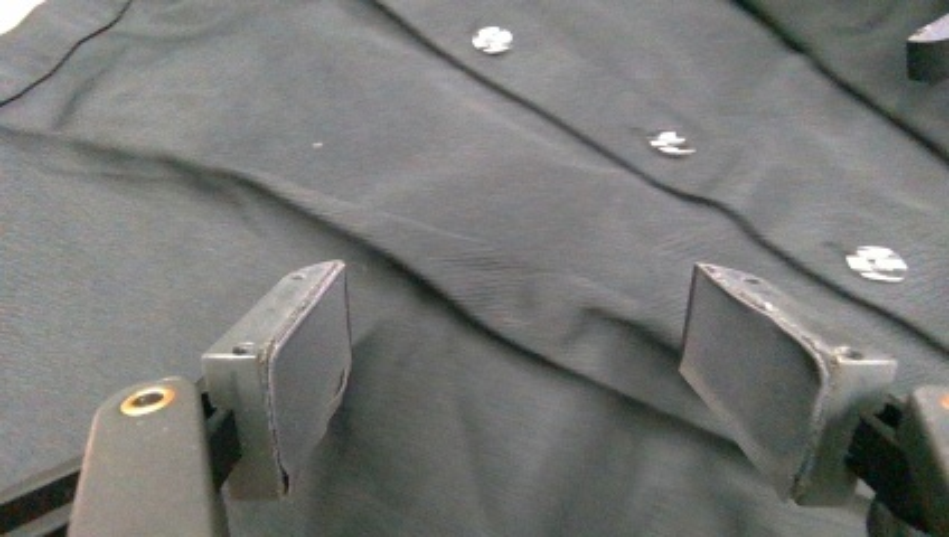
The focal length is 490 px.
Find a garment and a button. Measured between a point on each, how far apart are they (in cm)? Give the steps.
Garment: at (245, 139), depth ~ 14.5 cm
Button: at (874, 262), depth ~ 11.7 cm
Gap in the image plane ~ 17.0 cm
Depth gap = 14.5 - 11.7 = 2.8 cm
Straight-line distance = sqrt(gap in the image plane**2 + depth gap**2) = sqrt(17.0**2 + 2.8**2) = 17.2 cm
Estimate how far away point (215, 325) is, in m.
0.110
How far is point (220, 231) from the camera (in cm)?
12.8
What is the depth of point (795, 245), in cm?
11.9
